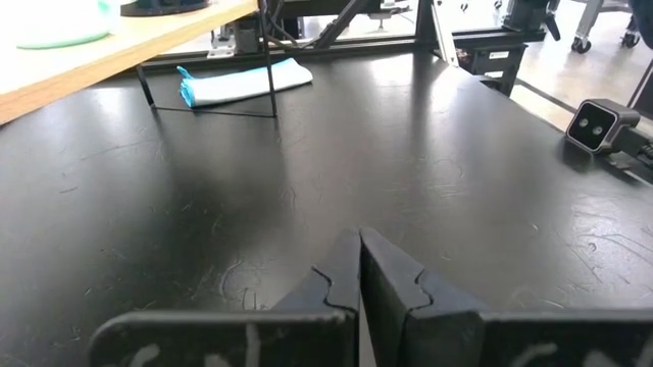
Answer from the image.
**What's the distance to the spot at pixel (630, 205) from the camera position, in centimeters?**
27.8 cm

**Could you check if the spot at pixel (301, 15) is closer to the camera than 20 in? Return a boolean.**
false

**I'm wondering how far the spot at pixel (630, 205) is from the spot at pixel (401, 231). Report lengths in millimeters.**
200 mm

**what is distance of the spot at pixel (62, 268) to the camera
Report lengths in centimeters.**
24.6 cm

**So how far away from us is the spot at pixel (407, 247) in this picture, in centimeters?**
25.0 cm

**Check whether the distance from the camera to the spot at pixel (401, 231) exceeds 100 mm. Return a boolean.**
true

